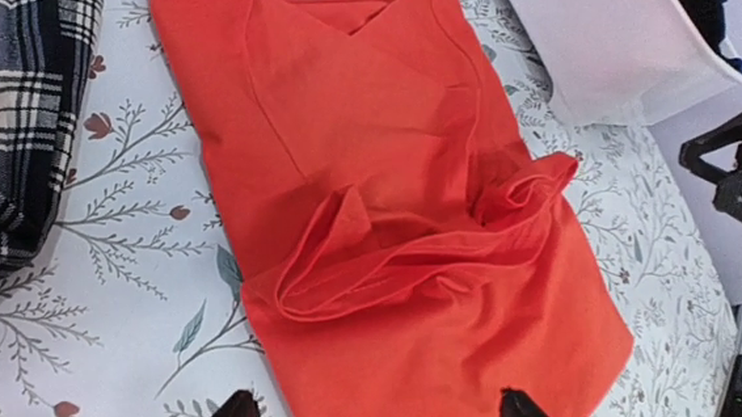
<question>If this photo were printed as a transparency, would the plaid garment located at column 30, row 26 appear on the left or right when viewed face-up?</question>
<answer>left</answer>
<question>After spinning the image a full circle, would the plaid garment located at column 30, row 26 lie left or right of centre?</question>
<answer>left</answer>
